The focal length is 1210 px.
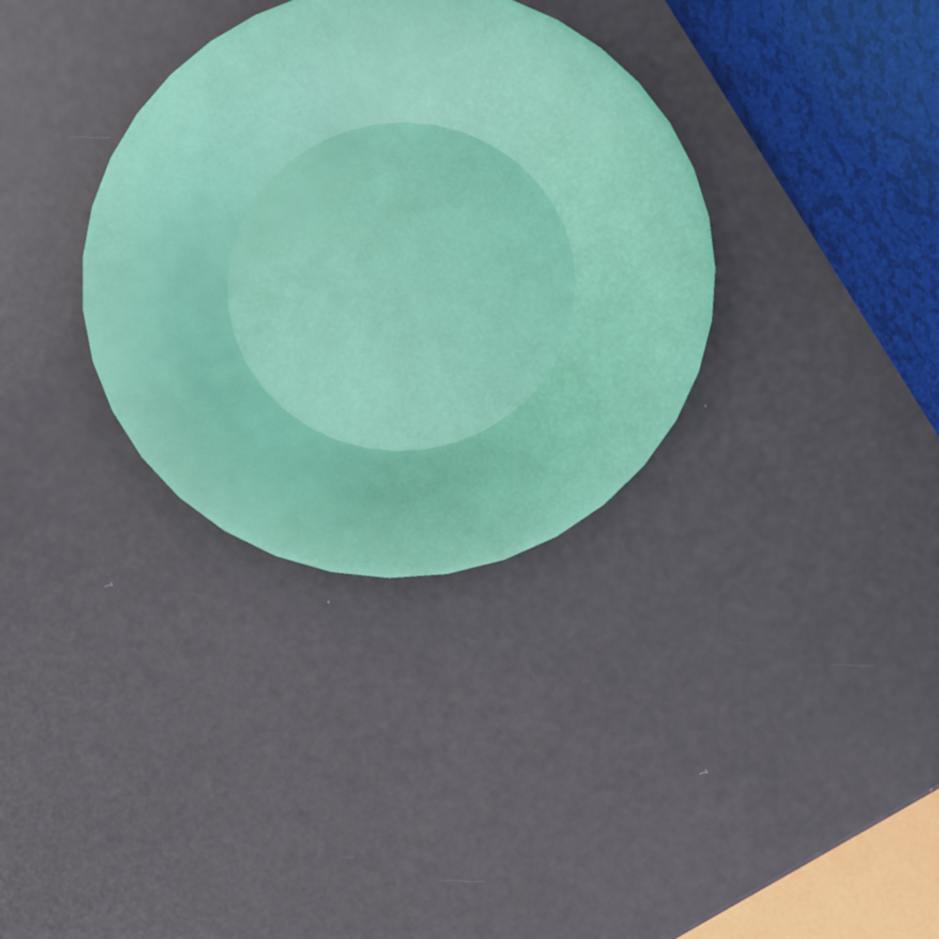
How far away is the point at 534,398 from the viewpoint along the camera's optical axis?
17.42 inches

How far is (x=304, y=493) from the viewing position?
42.6 cm

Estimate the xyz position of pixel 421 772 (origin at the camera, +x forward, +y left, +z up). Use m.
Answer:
(0.419, 0.017, -0.104)

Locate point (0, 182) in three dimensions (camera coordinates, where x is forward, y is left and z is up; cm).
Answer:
(46.5, 18.0, 11.0)

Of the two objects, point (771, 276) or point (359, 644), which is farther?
point (771, 276)

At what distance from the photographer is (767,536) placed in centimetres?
43.7

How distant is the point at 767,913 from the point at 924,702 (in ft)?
2.084

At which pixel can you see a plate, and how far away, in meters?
[398,282], 0.453 meters

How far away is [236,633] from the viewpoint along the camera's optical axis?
1.406 ft

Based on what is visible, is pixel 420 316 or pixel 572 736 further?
pixel 420 316

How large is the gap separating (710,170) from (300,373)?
0.576 feet

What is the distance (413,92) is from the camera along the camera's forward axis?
18.31 inches

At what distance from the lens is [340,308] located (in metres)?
0.450

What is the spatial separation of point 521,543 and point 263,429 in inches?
4.04

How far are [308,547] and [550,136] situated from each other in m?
0.181

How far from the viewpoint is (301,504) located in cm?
42.4

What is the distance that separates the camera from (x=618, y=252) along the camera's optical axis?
0.449 meters

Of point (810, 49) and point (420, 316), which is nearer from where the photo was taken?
point (810, 49)
